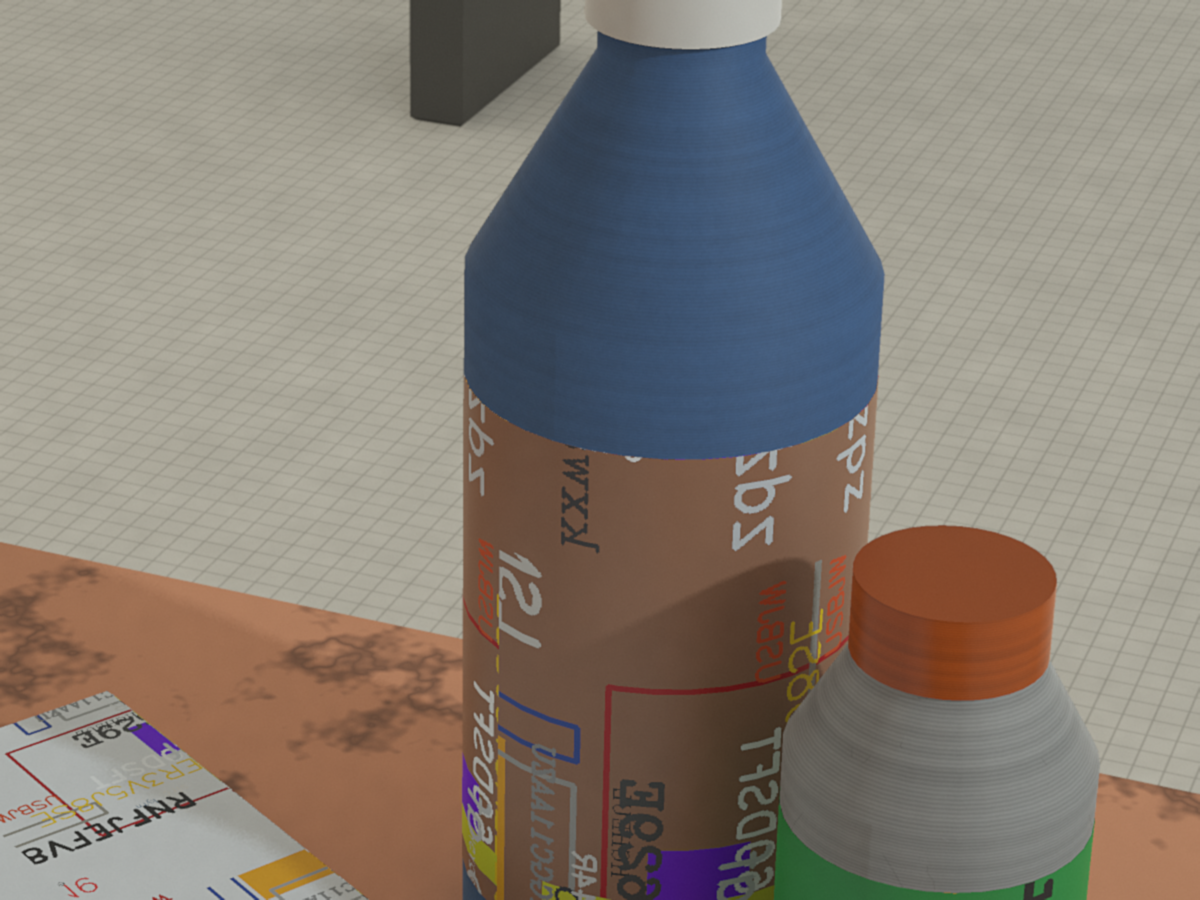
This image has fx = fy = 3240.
depth at pixel 337,555 (metres) = 2.2
camera depth of the bottle at pixel 940,736 (metres) = 0.5
pixel 460,335 depth from viewpoint (metres) = 2.6
camera depth of pixel 977,274 (metres) = 2.7
pixel 236,841 depth value (metres) = 0.6
depth to pixel 26,876 (metres) = 0.5
